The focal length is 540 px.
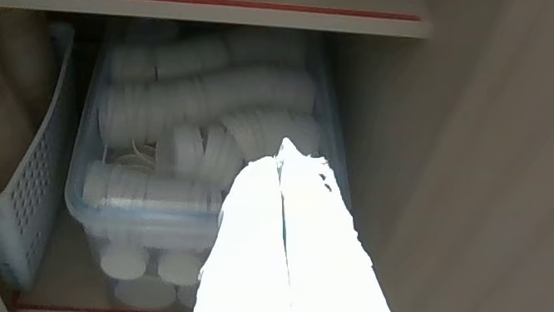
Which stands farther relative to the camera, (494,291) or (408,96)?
(408,96)

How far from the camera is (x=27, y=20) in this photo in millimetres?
653

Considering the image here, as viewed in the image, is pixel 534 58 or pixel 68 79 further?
pixel 68 79

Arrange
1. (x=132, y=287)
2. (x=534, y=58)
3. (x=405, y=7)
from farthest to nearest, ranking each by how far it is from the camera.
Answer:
(x=132, y=287)
(x=405, y=7)
(x=534, y=58)

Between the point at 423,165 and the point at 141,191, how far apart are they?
287mm

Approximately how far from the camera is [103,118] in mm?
647

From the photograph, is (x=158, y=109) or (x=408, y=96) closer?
(x=408, y=96)

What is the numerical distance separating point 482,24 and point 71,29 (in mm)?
607

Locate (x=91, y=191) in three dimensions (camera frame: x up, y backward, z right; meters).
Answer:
(-0.038, -0.555, -0.197)

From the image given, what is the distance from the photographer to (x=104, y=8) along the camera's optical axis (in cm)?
45.6

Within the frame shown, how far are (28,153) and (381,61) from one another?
41.1 cm

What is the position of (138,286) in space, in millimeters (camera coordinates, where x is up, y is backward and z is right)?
(-167, -665, -177)

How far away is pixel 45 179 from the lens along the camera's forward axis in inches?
26.96

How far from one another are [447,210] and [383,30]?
16.7 cm

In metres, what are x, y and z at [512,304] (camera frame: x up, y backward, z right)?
(-0.093, -0.338, 0.147)

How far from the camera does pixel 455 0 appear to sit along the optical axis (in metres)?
0.432

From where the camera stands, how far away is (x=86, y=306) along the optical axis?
2.224 ft

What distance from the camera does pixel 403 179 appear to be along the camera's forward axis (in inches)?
20.12

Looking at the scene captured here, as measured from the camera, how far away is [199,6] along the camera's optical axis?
1.494 feet

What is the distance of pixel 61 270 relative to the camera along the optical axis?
27.94 inches

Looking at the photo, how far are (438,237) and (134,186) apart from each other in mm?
315

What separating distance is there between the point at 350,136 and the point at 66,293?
1.392 feet

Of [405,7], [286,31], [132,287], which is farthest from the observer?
[286,31]
